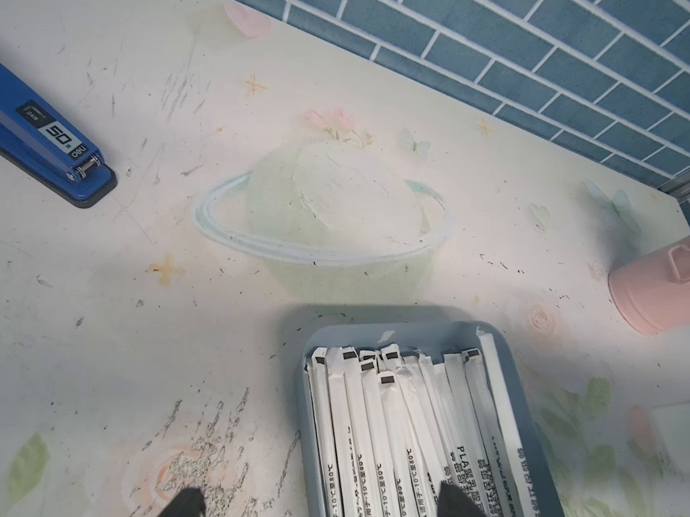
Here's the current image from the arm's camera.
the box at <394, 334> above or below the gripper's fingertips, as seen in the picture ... above
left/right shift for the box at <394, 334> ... 2.4 in to the right
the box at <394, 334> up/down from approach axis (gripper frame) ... 2.2 in down
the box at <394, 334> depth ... 10.6 in
